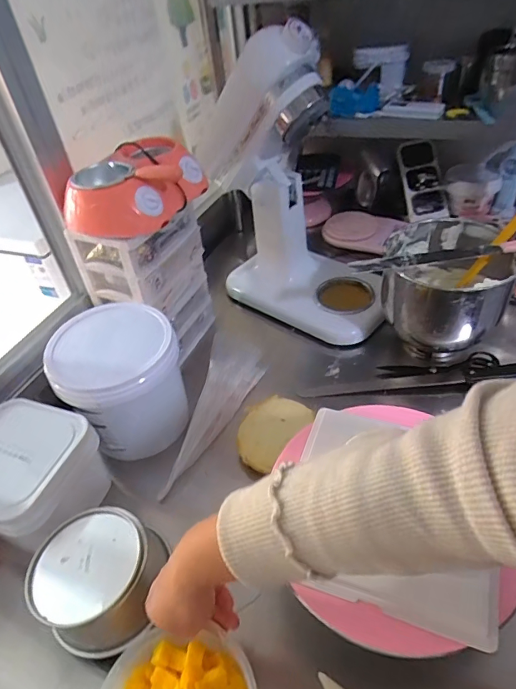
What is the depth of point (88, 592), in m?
0.511
